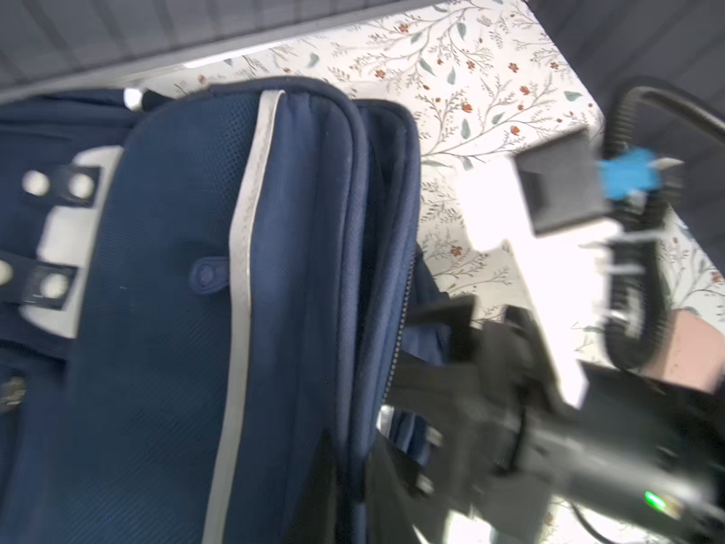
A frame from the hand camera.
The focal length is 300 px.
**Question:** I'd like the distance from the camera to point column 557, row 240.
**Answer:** It's about 11.4 cm away.

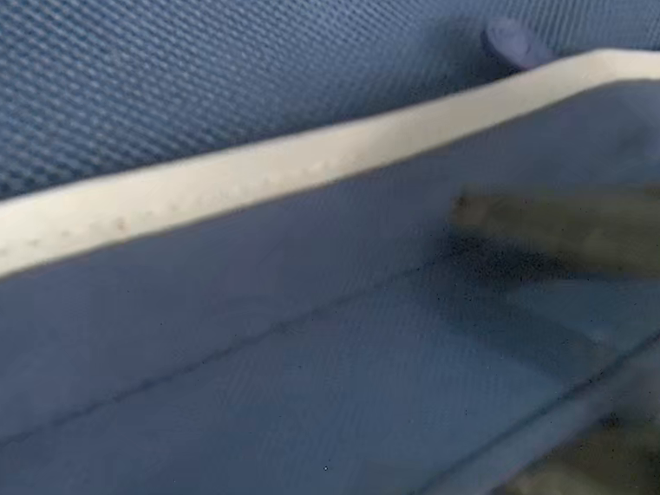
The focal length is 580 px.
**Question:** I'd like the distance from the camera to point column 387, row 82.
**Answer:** It's about 10.9 cm away.

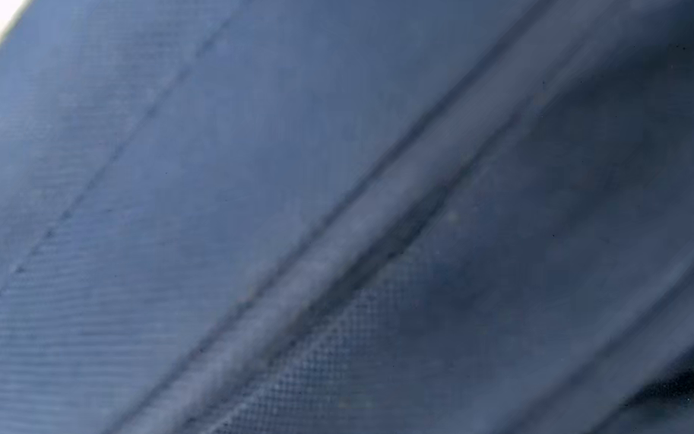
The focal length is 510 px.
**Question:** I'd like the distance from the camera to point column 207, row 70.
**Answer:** It's about 5.9 cm away.

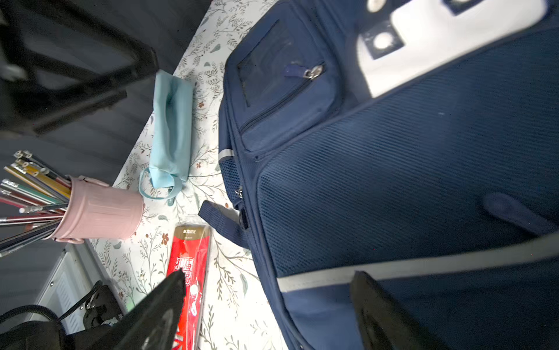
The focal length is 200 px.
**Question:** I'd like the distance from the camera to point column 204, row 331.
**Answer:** It's about 26.2 cm away.

